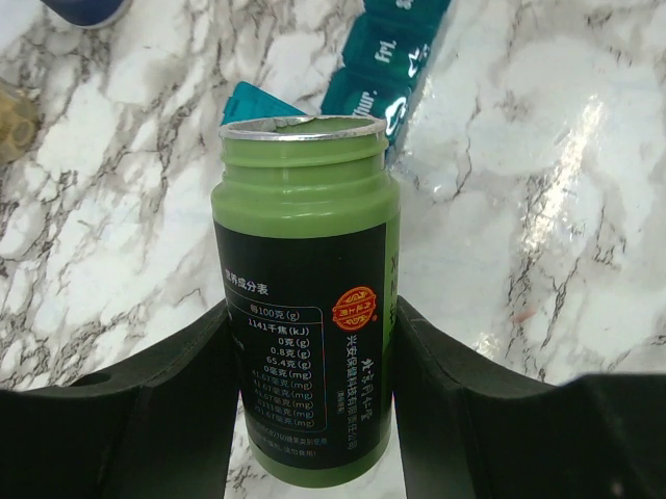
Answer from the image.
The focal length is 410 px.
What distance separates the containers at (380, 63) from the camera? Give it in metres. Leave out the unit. 0.193
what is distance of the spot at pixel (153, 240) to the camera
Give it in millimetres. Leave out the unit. 229
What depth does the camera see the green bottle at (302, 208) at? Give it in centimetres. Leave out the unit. 8.9
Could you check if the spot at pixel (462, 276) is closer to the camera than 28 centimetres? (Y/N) Y
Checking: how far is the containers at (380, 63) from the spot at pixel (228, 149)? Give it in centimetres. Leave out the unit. 12.7
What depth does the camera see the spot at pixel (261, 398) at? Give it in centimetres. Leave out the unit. 11.1
